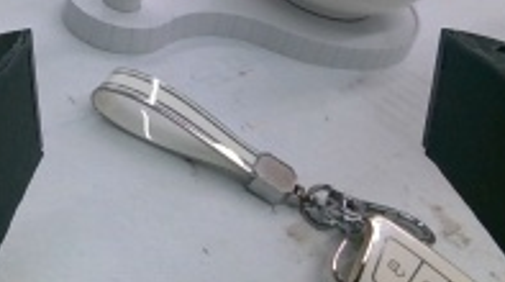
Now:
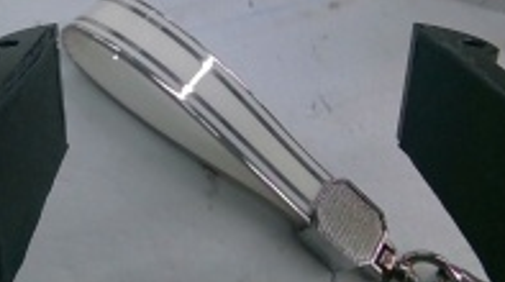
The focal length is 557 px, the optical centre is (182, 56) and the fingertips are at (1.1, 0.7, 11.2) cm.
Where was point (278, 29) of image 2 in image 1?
[211, 89]
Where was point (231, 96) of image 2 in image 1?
[186, 106]
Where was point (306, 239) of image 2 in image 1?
[253, 188]
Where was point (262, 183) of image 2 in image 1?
[220, 155]
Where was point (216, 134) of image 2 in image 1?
[181, 125]
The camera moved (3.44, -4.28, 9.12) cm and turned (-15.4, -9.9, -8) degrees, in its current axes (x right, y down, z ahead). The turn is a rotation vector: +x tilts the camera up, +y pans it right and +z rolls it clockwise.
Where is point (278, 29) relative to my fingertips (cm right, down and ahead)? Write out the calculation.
Same point in image 1: (211, 89)
Lens distortion: small
Corrected for the turn = (211, 89) rotated by (15.4, 9.9, 8) degrees = (317, -52)
Shift in y = -52 - 29 = -81 px
Pixels from centre = -52 - 56 = -108 px
Depth = (focal length * move down - pixels from centre * move ahead) / shift = (557 * (-4.28) - (-108) * 9.12) / (-81) = (-2383.96 - (-984.96)) / (-81) = -1399 / (-81) = 17.3 cm
Right of the camera = (x - centre x) * depth / focal length = (278 - 182) * 17.3 / 557 = 3.0 cm
Down from the camera = (y - centre y) * depth / focal length = (29 - 56) * 17.3 / 557 = -0.8 cm
Offset = (right, down, depth) - fingertips = (3.0, -0.8, 17.3) - (1.1, 0.7, 11.2) = (1.9, -1.5, 6.1) cm
If I closed now, would that point be between the fingertips? no
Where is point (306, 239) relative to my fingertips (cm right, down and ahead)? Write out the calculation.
Same point in image 1: (253, 188)
Lens distortion: small
Corrected for the turn = (253, 188) rotated by (15.4, 9.9, 8) degrees = (342, 53)
Shift in y = 53 - 239 = -186 px
Pixels from centre = 53 - 56 = -3 px
Depth = (focal length * move down - pixels from centre * move ahead) / shift = (557 * (-4.28) - (-3) * 9.12) / (-186) = (-2383.96 - (-27.36)) / (-186) = -2356.6 / (-186) = 12.7 cm
Right of the camera = (x - centre x) * depth / focal length = (306 - 182) * 12.7 / 557 = 2.8 cm
Down from the camera = (y - centre y) * depth / focal length = (239 - 56) * 12.7 / 557 = 4.2 cm
Offset = (right, down, depth) - fingertips = (2.8, 4.2, 12.7) - (1.1, 0.7, 11.2) = (1.7, 3.5, 1.5) cm
If I closed now, would that point be between the fingertips? no
